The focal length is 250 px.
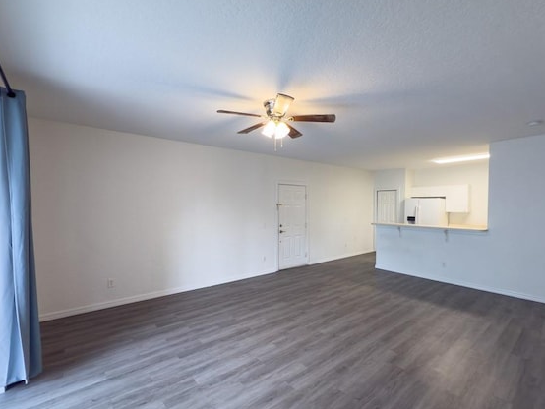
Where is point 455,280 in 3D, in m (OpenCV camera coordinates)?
(3.59, 1.50, 4.83)

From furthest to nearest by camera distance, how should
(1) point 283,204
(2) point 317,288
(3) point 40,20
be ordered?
(1) point 283,204 → (2) point 317,288 → (3) point 40,20

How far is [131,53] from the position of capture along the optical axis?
6.10 feet

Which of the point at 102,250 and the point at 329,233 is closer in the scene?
the point at 102,250

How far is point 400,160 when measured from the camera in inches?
245

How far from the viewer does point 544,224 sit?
153 inches

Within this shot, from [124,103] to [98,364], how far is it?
2.71 m

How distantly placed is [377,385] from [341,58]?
270cm

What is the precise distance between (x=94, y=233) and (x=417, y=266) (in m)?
6.13

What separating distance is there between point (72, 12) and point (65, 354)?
307cm

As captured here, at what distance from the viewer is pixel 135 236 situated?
13.1 feet

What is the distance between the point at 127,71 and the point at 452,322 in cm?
460

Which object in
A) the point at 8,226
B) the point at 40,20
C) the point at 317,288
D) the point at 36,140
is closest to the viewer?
the point at 40,20

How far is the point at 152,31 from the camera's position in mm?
1628

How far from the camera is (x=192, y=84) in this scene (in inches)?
91.0

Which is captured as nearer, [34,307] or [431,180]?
[34,307]

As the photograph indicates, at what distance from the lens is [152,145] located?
416 centimetres

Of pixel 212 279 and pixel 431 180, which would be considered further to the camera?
pixel 431 180

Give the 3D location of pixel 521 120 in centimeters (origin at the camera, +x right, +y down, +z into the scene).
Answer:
(324, -109, 324)

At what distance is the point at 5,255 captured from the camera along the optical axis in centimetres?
204

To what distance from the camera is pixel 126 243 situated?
155 inches

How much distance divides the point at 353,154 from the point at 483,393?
4.37 m

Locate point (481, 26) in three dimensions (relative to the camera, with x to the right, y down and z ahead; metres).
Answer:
(1.29, -1.10, 1.54)
